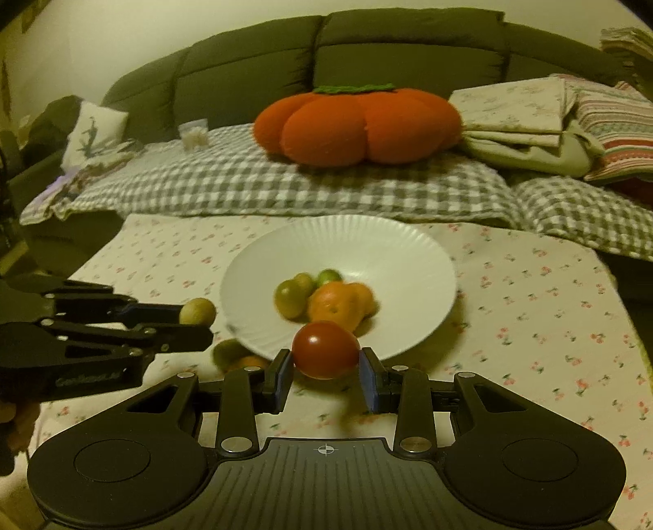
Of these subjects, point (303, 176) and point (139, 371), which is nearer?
point (139, 371)

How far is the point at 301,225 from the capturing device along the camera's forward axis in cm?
35.0

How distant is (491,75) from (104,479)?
972mm

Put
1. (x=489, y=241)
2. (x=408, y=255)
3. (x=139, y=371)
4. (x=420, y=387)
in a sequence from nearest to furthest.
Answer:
(x=420, y=387) < (x=139, y=371) < (x=408, y=255) < (x=489, y=241)

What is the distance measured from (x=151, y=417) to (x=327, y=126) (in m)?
0.404

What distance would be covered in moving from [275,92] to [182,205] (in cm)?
58.9

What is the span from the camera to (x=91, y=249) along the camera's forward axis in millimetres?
677

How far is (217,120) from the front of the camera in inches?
37.21

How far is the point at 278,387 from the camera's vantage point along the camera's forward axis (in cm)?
9.6

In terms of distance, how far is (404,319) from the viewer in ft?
0.771

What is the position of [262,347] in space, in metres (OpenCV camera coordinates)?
(-0.045, 0.058, 0.205)

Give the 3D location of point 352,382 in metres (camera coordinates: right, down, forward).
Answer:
(0.020, 0.088, 0.217)

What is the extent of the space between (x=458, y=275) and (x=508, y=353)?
0.113m

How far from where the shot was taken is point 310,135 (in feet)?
1.300

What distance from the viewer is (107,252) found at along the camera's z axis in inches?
17.23

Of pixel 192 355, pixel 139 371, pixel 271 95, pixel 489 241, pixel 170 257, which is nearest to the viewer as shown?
pixel 139 371

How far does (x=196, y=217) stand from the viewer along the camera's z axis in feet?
1.586

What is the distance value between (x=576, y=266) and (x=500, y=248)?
10.7 cm

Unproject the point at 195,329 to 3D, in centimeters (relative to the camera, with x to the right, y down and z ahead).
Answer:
(-7.8, 3.7, 16.8)

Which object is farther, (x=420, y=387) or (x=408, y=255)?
(x=408, y=255)

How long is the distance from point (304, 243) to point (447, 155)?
13.34 inches

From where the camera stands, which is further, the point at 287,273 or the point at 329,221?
the point at 329,221

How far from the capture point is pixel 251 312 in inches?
9.90
